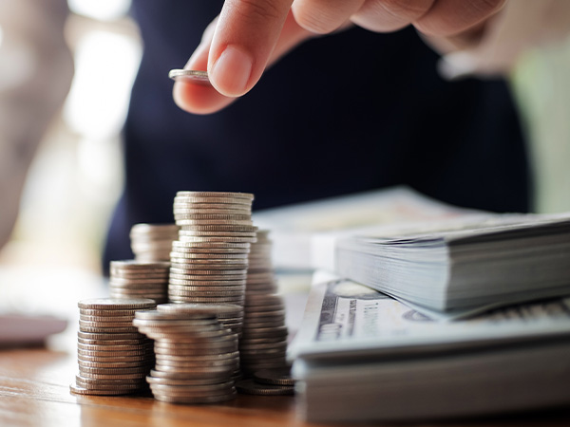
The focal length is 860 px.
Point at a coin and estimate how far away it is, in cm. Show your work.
Position in the image: (215, 194)
Edge pixels: (177, 194), (253, 195)
Span in the image = sqrt((253 - 177)**2 + (195 - 194)**2) = 76 px
True span ~ 2.5 cm
Depth = focal length * true span / span in the image = 860 * 2.5 / 76 = 28.3 cm
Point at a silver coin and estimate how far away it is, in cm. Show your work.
Position in the image: (116, 304)
Edge pixels: (78, 304), (155, 304)
Span in the image = 155 - 78 = 77 px
True span ~ 2.3 cm
Depth = focal length * true span / span in the image = 860 * 2.3 / 77 = 25.7 cm
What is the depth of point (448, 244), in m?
0.224
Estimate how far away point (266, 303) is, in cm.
28.5
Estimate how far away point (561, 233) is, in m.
0.229
